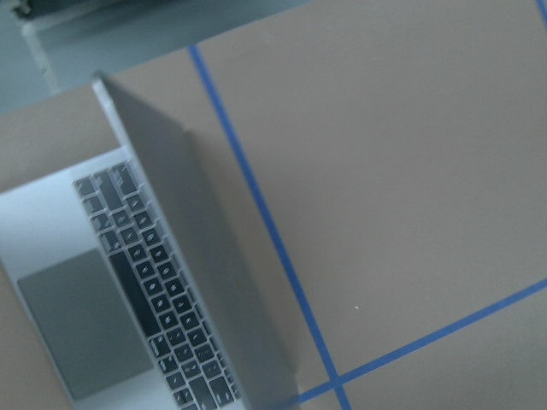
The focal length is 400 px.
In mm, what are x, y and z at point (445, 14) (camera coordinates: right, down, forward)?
(183, -204, 420)

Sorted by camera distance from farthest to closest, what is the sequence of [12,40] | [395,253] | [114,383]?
[12,40] → [395,253] → [114,383]

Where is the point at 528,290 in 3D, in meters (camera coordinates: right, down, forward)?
(0.297, 0.098, 0.459)

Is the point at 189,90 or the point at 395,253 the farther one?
the point at 395,253

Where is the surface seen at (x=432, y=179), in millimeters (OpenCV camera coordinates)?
(174, -29, 434)

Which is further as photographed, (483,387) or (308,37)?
(483,387)

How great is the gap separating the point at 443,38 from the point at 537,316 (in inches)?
13.29

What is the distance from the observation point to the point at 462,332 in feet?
1.490

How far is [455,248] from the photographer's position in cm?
44.4

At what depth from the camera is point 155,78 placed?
391 mm

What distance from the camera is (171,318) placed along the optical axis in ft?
1.263

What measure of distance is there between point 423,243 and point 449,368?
15.1 centimetres

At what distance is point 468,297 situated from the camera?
451mm

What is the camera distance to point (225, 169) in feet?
1.331

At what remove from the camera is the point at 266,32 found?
40.0 centimetres

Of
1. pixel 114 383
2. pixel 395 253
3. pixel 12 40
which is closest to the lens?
pixel 114 383

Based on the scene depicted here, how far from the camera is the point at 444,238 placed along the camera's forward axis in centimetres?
44.1

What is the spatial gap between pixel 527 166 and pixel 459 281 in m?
0.150

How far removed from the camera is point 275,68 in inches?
15.89

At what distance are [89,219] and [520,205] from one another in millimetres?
461

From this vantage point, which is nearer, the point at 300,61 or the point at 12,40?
the point at 300,61

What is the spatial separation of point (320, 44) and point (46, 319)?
381mm
